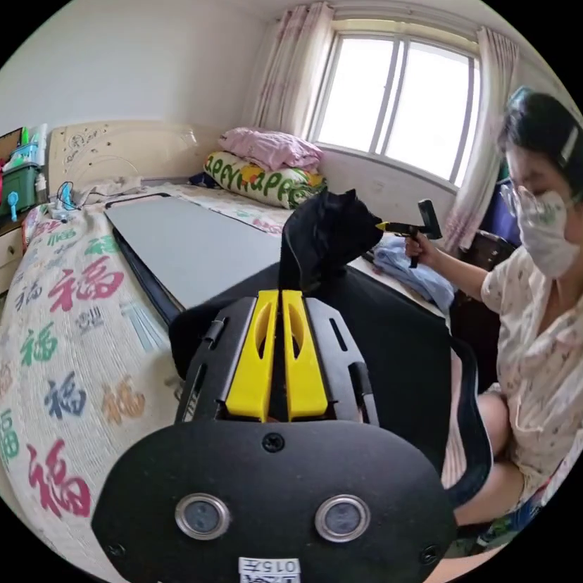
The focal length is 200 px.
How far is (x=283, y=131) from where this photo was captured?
2044mm

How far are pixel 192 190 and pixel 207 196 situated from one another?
31.4 centimetres

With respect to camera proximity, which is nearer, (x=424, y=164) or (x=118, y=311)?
(x=118, y=311)

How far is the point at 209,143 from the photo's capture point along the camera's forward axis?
216.9 centimetres

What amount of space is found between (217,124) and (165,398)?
327.6 cm

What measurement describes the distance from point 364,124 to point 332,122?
1.517ft

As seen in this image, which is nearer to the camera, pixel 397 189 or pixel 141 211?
pixel 141 211

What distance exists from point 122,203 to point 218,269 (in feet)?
4.291

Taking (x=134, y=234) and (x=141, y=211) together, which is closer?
(x=134, y=234)

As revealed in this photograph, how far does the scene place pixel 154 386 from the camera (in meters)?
0.289

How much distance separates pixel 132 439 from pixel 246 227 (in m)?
1.005

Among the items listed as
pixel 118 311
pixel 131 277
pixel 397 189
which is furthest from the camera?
pixel 397 189

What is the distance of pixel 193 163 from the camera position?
2.122 metres

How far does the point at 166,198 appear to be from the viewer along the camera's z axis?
52.27 inches

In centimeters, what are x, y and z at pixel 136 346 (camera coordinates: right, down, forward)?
(-33.4, 12.3, 34.0)

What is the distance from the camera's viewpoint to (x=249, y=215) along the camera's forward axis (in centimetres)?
130.8

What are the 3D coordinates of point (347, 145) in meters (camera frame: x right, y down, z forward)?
(0.761, -1.884, 2.107)

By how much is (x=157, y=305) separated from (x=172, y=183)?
2372 mm

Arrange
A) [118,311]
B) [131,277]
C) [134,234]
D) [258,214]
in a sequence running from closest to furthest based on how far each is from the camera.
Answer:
[118,311], [131,277], [134,234], [258,214]

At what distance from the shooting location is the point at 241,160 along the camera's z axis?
6.057 feet

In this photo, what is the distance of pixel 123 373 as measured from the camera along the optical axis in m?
0.281

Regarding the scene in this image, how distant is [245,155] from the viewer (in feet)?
5.827

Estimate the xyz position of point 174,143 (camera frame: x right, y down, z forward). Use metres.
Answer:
(-1.442, -1.880, 1.792)
